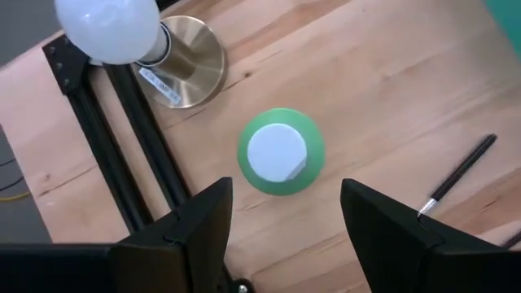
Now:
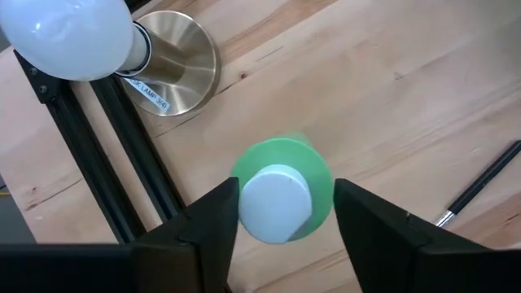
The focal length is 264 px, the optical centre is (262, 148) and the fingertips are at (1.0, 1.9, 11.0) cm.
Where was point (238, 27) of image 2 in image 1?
[244, 31]
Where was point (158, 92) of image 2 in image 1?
[171, 86]
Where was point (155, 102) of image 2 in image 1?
[168, 95]
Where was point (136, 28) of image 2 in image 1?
[160, 25]
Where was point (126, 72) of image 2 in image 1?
[146, 63]
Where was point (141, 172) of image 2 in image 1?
[152, 161]
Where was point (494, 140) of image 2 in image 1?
[468, 135]
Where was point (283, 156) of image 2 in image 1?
[283, 118]
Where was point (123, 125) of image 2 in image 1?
[137, 116]
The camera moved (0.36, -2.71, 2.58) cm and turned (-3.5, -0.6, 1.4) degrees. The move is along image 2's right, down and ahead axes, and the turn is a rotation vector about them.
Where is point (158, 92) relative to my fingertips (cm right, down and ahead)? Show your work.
Match in image 1: (171, 86)
Lens distortion: small
With the camera's turn undone = (171, 86) rotated by (3.5, 0.6, -1.4) degrees = (171, 71)
Parallax in y = 71 - 92 = -21 px
Pixels from centre = 71 - 148 = -77 px
Depth = (focal length * move down - pixels from centre * move ahead) / parallax = (264 * (-2.71) - (-77) * 2.58) / (-21) = (-715.44 - (-198.66)) / (-21) = -516.78 / (-21) = 24.6 cm
Right of the camera = (x - centre x) * depth / focal length = (158 - 262) * 24.6 / 264 = -9.7 cm
Down from the camera = (y - centre y) * depth / focal length = (92 - 148) * 24.6 / 264 = -5.2 cm
Offset = (right, down, depth) - fingertips = (-9.7, -5.2, 24.6) - (1.0, 1.9, 11.0) = (-10.7, -7.1, 13.6) cm
Would the fingertips close on that exact spot? no
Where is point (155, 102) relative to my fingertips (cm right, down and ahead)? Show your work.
Match in image 1: (168, 95)
Lens distortion: small
With the camera's turn undone = (168, 95) rotated by (3.5, 0.6, -1.4) degrees = (168, 81)
Parallax in y = 81 - 102 = -21 px
Pixels from centre = 81 - 148 = -67 px
Depth = (focal length * move down - pixels from centre * move ahead) / parallax = (264 * (-2.71) - (-67) * 2.58) / (-21) = (-715.44 - (-172.86)) / (-21) = -542.58 / (-21) = 25.8 cm
Right of the camera = (x - centre x) * depth / focal length = (155 - 262) * 25.8 / 264 = -10.5 cm
Down from the camera = (y - centre y) * depth / focal length = (102 - 148) * 25.8 / 264 = -4.5 cm
Offset = (right, down, depth) - fingertips = (-10.5, -4.5, 25.8) - (1.0, 1.9, 11.0) = (-11.5, -6.4, 14.8) cm
Would the fingertips close on that exact spot? no
